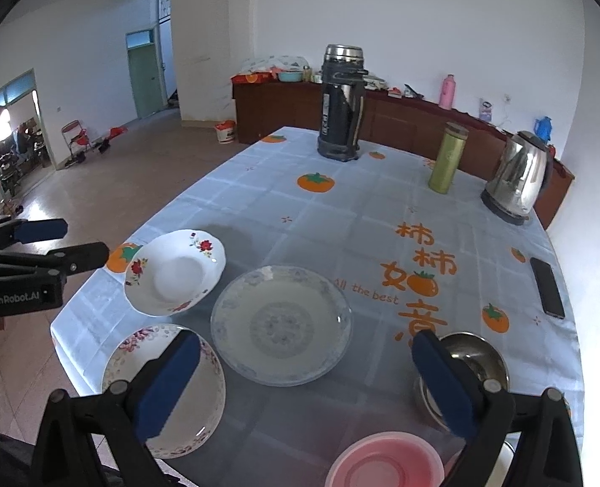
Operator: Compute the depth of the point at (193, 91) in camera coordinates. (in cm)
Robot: Approx. 324 cm.
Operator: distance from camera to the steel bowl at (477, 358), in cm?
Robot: Approx. 24 cm.
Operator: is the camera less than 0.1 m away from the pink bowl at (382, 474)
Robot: Nope.
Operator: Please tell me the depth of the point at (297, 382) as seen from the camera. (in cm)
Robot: Approx. 25 cm.
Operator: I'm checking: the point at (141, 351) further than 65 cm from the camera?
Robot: Nope.
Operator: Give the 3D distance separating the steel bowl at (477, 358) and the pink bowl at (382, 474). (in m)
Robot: Approx. 0.18 m.
